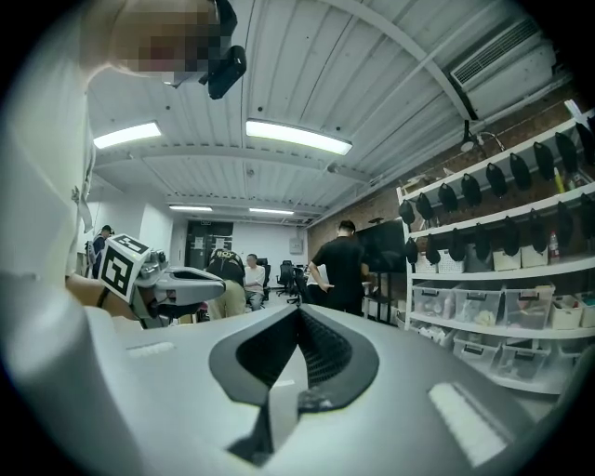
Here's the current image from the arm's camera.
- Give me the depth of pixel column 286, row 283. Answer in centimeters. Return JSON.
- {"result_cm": 438.9}
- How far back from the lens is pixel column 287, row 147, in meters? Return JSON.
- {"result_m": 1.902}
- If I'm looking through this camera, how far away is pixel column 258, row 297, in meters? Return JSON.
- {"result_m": 2.168}
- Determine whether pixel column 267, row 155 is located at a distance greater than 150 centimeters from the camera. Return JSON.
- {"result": true}
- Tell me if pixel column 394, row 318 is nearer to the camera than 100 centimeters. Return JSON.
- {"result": false}
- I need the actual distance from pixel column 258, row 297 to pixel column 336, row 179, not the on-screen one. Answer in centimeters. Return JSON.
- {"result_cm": 272.1}
